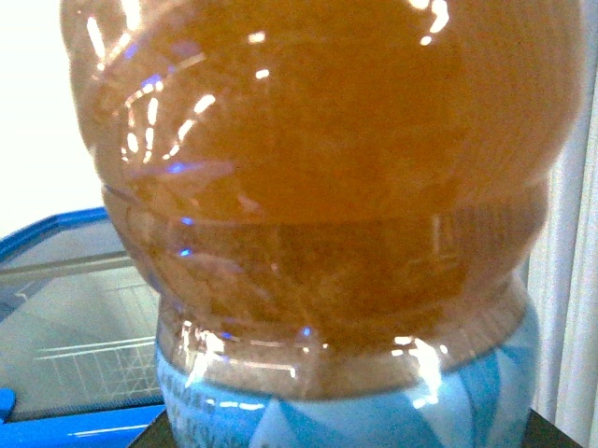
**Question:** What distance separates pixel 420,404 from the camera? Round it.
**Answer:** Its depth is about 0.09 m.

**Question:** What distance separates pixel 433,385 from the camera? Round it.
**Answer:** Its depth is about 0.10 m.

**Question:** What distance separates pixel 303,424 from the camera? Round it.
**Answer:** Its depth is about 0.09 m.

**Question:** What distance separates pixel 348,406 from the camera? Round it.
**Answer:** Its depth is about 0.09 m.

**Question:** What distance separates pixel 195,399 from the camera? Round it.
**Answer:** Its depth is about 0.10 m.

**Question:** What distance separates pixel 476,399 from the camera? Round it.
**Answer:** Its depth is about 0.10 m.

